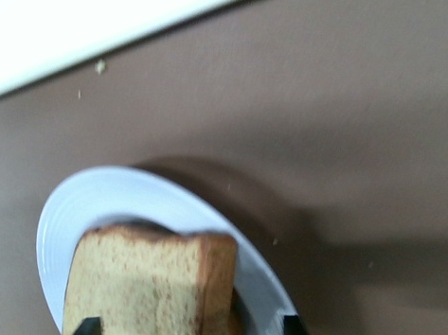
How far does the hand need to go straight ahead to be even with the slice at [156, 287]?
Close to 0.020 m.
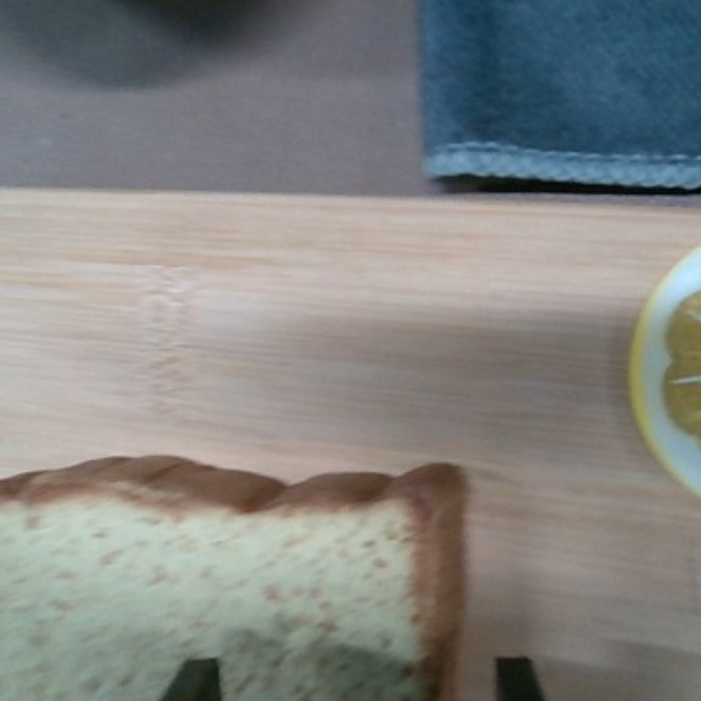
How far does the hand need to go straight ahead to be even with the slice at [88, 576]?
Close to 0.012 m.
